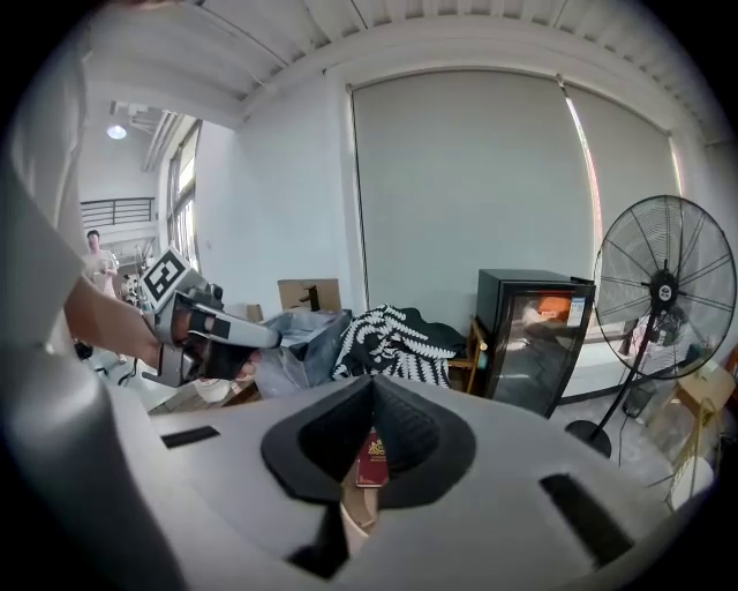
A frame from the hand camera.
The real-world distance between pixel (347,230) and pixel (434,170) is approximately 28.6 inches.
Seen from the camera, pixel (347,230) lies at a depth of 43.7 inches.
Measured from the camera, pixel (295,215) is 47.7 inches away.
The distance separating pixel (331,133) and pixel (253,318) is roughly 71.0 inches.
Comparing how far pixel (331,133) and pixel (253,318) are from the camera, the nearer is pixel (331,133).
From where the picture was taken, pixel (434,170) is about 39.7 inches away.
